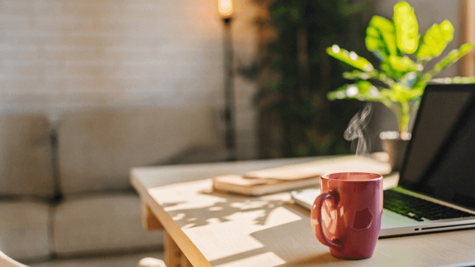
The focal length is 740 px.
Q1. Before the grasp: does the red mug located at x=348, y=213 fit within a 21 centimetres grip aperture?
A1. Yes

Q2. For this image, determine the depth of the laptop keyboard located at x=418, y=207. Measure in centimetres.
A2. 110.0

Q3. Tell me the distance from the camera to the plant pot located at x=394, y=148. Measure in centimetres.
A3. 150.3

